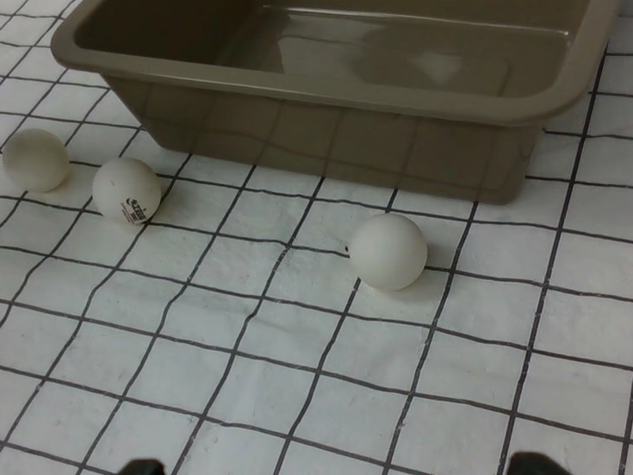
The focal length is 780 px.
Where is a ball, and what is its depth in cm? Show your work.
Pixel: (388, 248)
Edges: (371, 217), (405, 286)
Apparent span = √((405 - 371)² + (286 - 217)²) = 77 px
Actual span ≈ 3.9 cm
Depth = focal length · actual span / apparent span = 780 · 3.9 / 77 = 39.5 cm
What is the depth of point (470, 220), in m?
0.436
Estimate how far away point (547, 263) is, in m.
0.407
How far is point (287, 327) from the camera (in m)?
0.411
